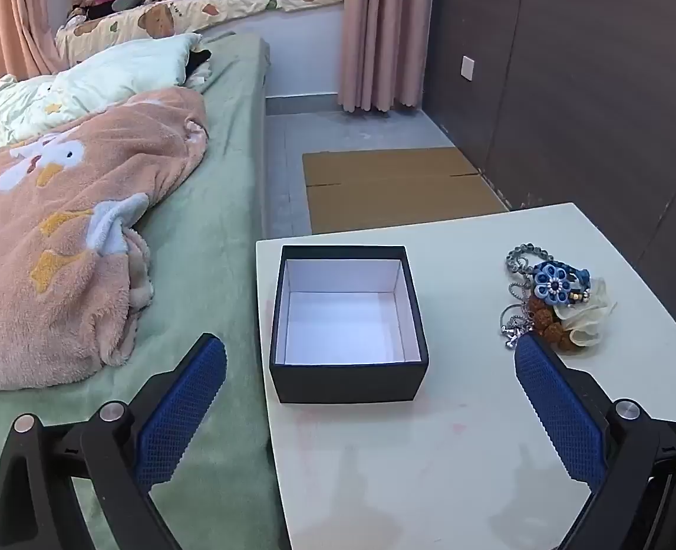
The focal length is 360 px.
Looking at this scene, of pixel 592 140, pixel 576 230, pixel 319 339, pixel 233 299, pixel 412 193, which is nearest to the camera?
pixel 319 339

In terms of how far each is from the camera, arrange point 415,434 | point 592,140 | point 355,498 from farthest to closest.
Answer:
point 592,140 → point 415,434 → point 355,498

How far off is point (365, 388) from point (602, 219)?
85.4 centimetres

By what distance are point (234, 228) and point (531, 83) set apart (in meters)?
1.025

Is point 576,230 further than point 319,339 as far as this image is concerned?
Yes

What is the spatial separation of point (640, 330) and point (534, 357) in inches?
13.53

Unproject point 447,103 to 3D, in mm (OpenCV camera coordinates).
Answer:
(502, -788, 1491)

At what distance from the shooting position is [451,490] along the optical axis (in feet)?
0.721

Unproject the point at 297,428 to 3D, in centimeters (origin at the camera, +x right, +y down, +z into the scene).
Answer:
(-3.2, 11.6, 25.7)

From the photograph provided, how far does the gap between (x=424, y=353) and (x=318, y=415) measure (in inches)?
3.76

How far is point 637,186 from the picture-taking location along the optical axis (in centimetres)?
61.2

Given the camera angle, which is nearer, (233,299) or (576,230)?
(233,299)

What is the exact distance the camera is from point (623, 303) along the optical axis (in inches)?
12.72

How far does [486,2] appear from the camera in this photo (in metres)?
0.987

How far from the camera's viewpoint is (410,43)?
1.439m

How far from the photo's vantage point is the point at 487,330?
1.041 feet

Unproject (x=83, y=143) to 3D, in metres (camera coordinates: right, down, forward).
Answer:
(-0.369, -0.172, 0.400)

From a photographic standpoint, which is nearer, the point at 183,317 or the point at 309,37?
the point at 183,317

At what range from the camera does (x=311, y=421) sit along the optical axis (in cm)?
26.1

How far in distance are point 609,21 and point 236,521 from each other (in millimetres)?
1111

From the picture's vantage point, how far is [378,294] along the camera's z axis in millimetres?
345

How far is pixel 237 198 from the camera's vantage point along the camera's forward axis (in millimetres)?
479

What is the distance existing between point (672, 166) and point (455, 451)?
29.53 inches
